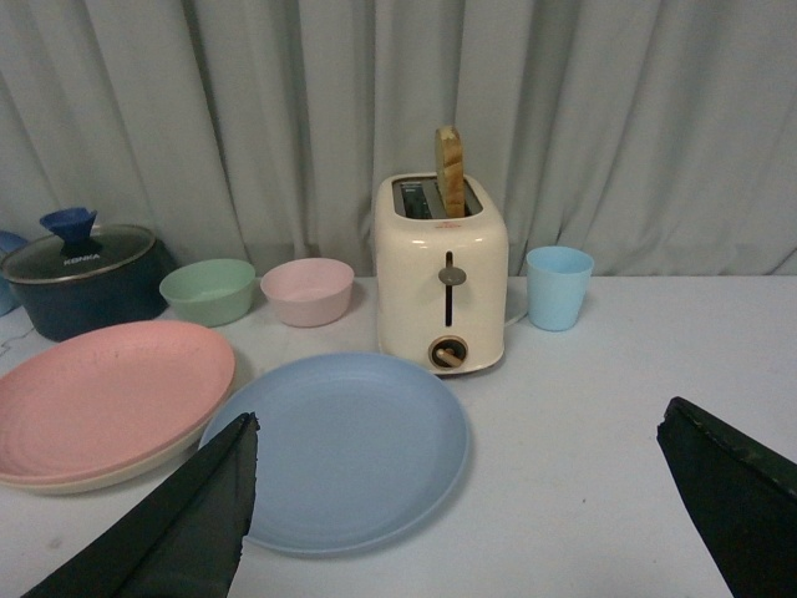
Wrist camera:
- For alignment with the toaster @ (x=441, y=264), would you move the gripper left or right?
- Right, that's it.
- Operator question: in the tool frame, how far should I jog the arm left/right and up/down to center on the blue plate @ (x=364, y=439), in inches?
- Go 1.6 inches to the left and 10.0 inches down.
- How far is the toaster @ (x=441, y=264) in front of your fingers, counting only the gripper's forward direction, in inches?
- I'd say 13.0 inches.
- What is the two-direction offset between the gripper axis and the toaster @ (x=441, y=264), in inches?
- The sideways and vertical offset from the gripper's axis to the toaster @ (x=441, y=264) is 1.1 inches to the right and 4.8 inches down.
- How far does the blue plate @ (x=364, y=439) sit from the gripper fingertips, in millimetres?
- 356 millimetres in a straight line.
